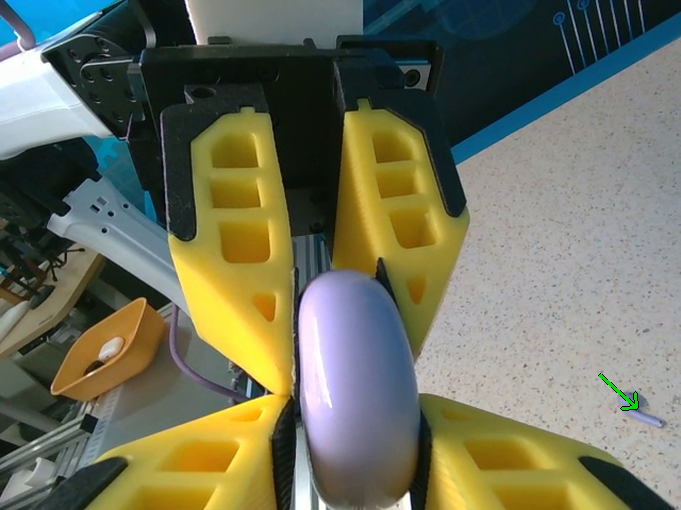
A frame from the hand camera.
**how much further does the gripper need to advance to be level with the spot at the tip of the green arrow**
~17.0 cm

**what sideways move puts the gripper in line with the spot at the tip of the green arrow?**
22.8 cm right

